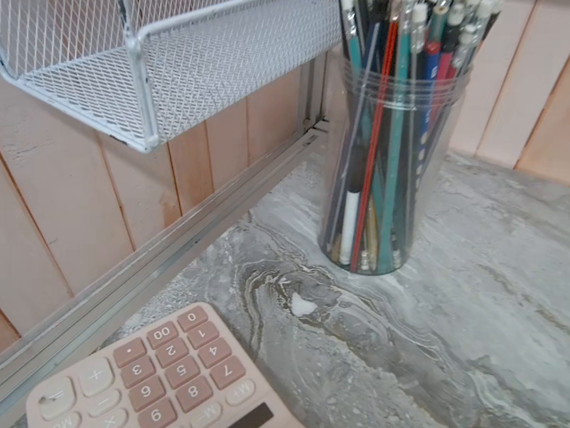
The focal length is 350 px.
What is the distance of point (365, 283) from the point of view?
0.947 feet

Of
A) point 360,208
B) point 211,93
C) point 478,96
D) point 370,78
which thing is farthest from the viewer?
point 478,96

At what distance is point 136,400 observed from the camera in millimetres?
193

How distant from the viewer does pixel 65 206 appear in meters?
0.30

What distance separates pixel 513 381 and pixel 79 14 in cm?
36.4

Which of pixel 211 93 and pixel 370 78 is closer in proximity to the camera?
pixel 211 93

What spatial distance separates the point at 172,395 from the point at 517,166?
0.46 metres

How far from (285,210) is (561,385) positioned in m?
0.25

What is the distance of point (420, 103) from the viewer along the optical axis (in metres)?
0.21

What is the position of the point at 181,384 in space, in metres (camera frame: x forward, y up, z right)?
(0.201, -0.093, -0.060)

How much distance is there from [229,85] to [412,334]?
20.0 cm

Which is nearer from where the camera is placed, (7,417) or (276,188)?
(7,417)

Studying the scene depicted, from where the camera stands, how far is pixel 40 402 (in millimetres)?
195

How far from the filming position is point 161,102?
16.6 cm

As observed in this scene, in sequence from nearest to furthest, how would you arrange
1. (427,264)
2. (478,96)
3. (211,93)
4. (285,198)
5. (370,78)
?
(211,93) < (370,78) < (427,264) < (285,198) < (478,96)

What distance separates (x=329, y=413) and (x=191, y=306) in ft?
0.39

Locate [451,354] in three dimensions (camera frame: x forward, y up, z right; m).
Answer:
(0.242, -0.094, 0.118)

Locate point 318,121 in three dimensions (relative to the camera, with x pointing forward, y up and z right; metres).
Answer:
(0.522, 0.122, 0.048)

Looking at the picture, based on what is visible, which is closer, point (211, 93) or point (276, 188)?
point (211, 93)

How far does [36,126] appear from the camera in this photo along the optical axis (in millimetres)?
264

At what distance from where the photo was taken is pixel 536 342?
0.25 metres

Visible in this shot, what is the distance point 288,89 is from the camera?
483mm

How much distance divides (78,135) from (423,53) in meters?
0.26
